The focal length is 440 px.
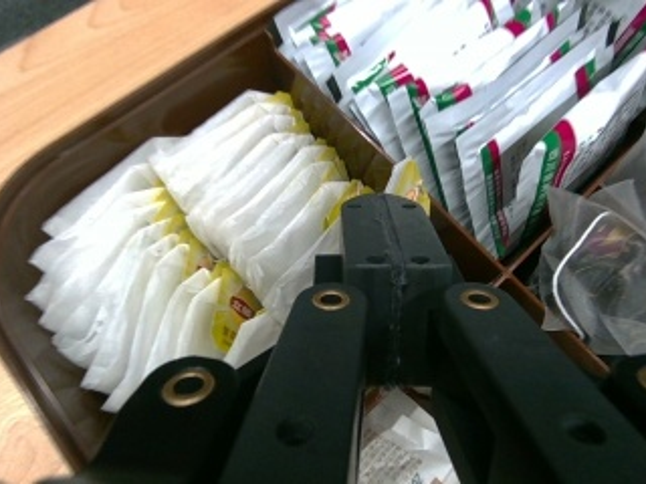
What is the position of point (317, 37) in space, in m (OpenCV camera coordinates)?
(-0.002, -0.078, 0.166)

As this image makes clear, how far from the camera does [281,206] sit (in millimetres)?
160

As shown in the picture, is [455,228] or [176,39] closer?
[455,228]

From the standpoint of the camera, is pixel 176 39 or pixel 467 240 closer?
pixel 467 240

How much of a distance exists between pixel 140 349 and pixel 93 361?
1.5 centimetres

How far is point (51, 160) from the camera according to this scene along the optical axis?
0.484ft

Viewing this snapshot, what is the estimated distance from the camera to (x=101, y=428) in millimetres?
132

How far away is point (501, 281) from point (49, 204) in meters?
0.15

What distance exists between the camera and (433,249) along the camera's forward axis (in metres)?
0.10

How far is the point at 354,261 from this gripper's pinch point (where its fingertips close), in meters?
0.02

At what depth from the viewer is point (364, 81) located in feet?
0.53

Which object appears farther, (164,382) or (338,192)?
(338,192)

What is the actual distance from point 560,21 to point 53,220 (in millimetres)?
197

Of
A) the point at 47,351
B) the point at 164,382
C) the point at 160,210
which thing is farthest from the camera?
the point at 160,210

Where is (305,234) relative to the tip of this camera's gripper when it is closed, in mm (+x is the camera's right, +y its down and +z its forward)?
(-22, -10, 47)

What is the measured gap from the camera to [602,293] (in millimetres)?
124

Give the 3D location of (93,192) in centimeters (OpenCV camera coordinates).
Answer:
(-8.2, -1.8, 16.2)

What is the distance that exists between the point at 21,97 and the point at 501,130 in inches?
9.15

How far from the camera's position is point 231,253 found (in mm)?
156

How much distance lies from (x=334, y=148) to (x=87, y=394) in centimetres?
12.2

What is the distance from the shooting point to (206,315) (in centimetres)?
15.2

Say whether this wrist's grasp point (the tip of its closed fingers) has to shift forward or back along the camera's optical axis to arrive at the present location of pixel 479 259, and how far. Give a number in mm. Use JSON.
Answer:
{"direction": "forward", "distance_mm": 29}

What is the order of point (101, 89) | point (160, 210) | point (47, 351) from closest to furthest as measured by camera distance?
point (47, 351) < point (160, 210) < point (101, 89)

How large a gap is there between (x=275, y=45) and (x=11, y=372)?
0.451ft

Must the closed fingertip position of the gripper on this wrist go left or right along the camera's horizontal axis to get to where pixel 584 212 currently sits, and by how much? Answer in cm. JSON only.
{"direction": "right", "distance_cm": 6.2}

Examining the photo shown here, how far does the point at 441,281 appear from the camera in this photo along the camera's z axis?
88 millimetres

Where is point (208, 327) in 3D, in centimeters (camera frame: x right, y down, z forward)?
(-3.8, 2.9, 15.1)
